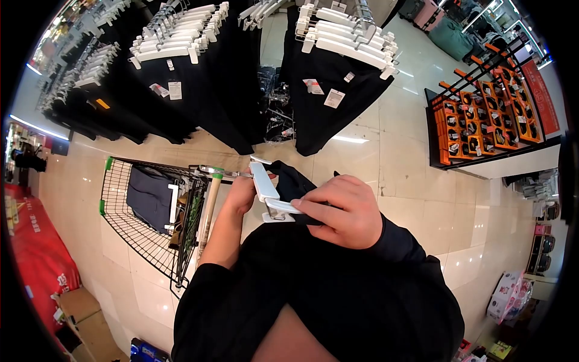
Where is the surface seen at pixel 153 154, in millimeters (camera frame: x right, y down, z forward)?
(-1313, -225, 1406)

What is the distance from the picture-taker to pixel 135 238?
0.68 metres

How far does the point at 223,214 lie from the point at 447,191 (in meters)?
2.28

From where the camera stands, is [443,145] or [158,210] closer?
[158,210]

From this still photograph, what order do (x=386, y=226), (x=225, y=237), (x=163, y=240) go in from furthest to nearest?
(x=163, y=240) > (x=225, y=237) > (x=386, y=226)

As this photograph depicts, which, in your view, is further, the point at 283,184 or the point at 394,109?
the point at 394,109

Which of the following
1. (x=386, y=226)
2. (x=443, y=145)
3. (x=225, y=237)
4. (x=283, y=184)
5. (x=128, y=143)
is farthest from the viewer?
(x=443, y=145)

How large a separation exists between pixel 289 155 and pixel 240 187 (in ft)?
3.64

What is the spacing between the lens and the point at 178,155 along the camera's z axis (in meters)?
1.49

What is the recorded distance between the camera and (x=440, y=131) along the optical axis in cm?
156.6

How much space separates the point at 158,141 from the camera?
4.870 ft

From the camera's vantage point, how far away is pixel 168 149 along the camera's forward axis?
4.822 feet

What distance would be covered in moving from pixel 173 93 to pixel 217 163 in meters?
0.94

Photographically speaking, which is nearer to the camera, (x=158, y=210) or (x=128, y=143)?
(x=158, y=210)

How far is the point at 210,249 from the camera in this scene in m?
0.38

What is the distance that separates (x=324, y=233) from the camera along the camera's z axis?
24.7 cm

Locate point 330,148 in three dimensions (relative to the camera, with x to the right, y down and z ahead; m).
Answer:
(0.342, -0.251, 1.552)

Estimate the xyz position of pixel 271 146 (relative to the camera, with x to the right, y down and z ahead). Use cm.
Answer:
(-15.5, -25.5, 151.1)

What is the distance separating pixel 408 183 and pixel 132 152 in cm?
276.5

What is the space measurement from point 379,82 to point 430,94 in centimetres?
208.0

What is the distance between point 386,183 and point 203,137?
174.7 cm

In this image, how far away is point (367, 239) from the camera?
0.22 m

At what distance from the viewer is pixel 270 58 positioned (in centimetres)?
168.1
